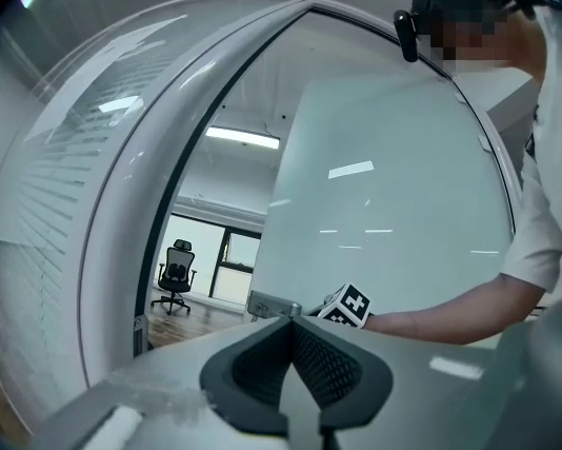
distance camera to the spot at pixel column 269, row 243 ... 21.5 inches
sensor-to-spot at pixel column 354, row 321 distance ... 8.4 inches
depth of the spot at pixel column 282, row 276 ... 19.5 inches
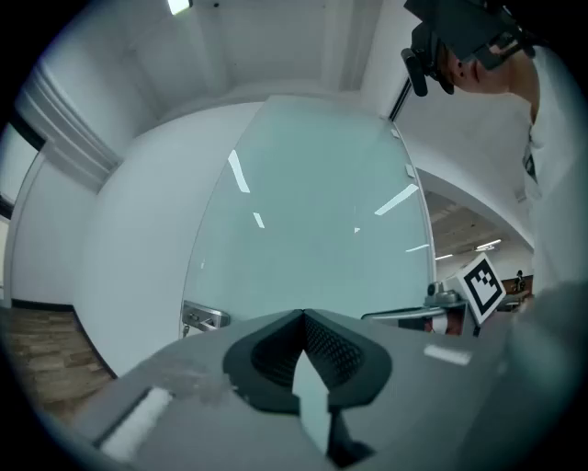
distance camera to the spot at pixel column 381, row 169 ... 21.9 inches
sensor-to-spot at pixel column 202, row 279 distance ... 15.4 inches
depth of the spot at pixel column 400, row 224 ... 19.0 inches
